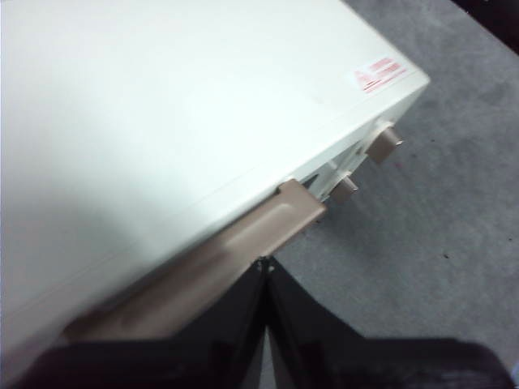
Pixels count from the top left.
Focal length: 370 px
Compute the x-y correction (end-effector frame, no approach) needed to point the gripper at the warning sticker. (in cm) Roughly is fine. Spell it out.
Eight centimetres right, then six centimetres up
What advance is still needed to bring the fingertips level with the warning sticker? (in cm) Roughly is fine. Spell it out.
Seventeen centimetres
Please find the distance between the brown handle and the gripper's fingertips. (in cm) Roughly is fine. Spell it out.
Five centimetres
